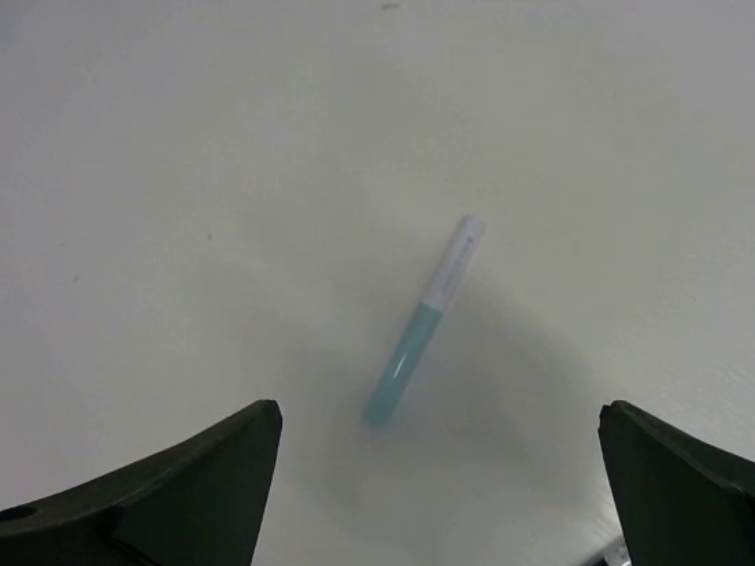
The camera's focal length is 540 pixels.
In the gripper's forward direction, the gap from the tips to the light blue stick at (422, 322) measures 11 centimetres.
